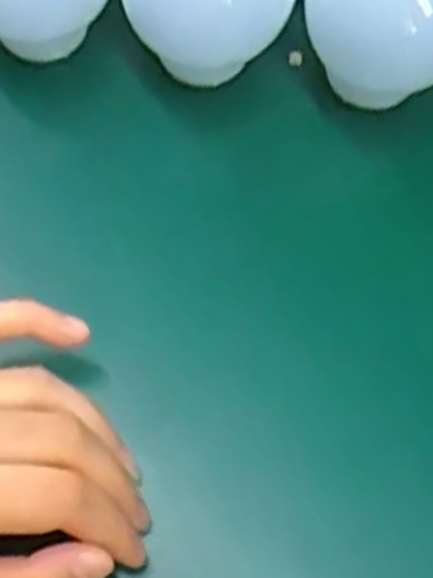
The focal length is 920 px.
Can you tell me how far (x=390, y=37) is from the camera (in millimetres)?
322

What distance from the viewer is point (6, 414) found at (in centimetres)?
26.7

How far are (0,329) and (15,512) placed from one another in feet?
0.20

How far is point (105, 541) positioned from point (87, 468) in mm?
22

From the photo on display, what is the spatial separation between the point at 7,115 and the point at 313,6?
122 mm

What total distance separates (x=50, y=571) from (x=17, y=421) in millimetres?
45

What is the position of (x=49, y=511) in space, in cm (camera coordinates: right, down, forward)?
(-4.7, 6.3, 25.4)

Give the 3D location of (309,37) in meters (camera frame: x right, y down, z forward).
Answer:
(0.033, -0.088, 0.343)

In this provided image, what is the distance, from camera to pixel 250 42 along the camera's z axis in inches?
13.21

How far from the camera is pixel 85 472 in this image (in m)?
0.27

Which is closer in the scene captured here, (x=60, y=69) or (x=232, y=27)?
(x=232, y=27)

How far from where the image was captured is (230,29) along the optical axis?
1.079ft

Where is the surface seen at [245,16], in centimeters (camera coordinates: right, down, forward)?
(0.9, -9.1, 32.7)

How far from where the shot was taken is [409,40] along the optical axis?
0.32 meters

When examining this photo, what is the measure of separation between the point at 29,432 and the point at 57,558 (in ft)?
0.13

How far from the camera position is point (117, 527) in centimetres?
27.0

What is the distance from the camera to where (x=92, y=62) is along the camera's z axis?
36.1 centimetres

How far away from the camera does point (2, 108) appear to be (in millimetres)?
366
